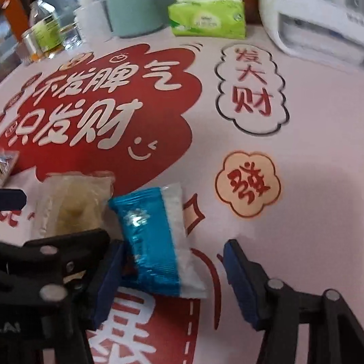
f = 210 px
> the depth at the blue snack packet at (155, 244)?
Around 11.0 cm.
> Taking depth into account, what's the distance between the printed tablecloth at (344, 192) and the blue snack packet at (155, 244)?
Around 15.3 cm.
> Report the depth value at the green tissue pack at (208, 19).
Around 26.9 cm.
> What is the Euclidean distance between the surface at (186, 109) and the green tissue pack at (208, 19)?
Around 21.7 cm.
